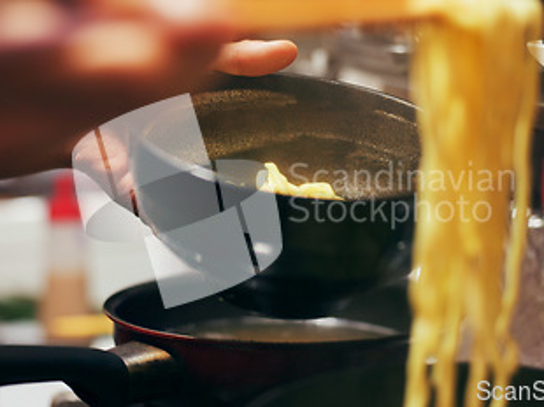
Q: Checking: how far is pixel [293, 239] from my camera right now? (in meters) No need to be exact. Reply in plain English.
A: The distance from the camera to pixel [293, 239] is 0.64 m.
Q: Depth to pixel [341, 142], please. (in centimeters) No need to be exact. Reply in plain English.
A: The range from the camera to pixel [341, 142] is 75 cm.
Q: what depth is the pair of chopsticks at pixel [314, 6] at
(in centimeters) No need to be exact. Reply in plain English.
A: From the viewpoint of this photo, the pair of chopsticks at pixel [314, 6] is 52 cm away.
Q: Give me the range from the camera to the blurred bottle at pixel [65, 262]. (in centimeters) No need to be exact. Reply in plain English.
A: From the lens, the blurred bottle at pixel [65, 262] is about 154 cm away.
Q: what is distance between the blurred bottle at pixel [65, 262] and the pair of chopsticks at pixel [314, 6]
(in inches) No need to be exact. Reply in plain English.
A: The real-world distance between the blurred bottle at pixel [65, 262] and the pair of chopsticks at pixel [314, 6] is approximately 42 in.
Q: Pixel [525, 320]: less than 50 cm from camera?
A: No.
